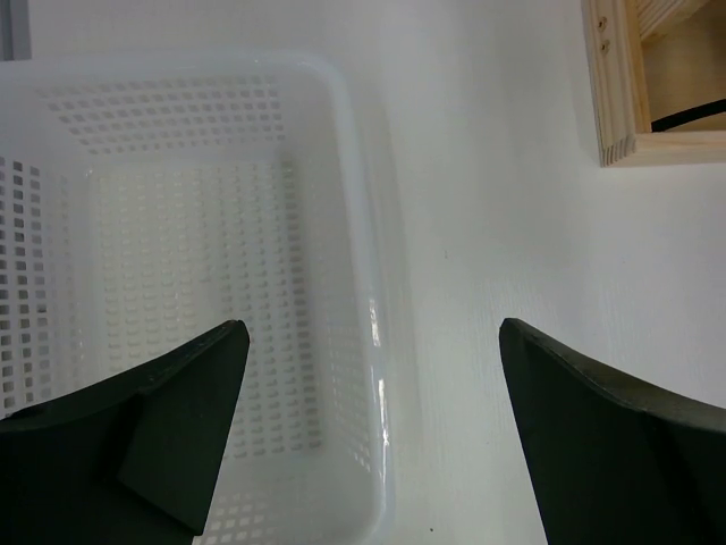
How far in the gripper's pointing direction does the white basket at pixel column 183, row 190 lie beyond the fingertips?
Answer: ~8.8 inches
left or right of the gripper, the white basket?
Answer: left
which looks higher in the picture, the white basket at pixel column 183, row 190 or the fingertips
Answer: the white basket at pixel column 183, row 190
